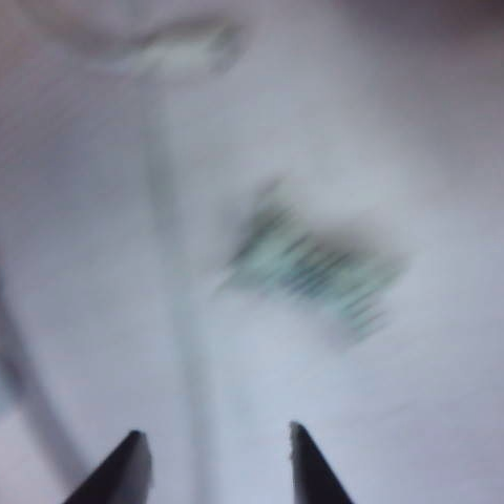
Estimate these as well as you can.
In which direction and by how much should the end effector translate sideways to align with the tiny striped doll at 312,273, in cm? 2.5 centimeters right
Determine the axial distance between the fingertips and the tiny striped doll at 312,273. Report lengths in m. 0.086 meters
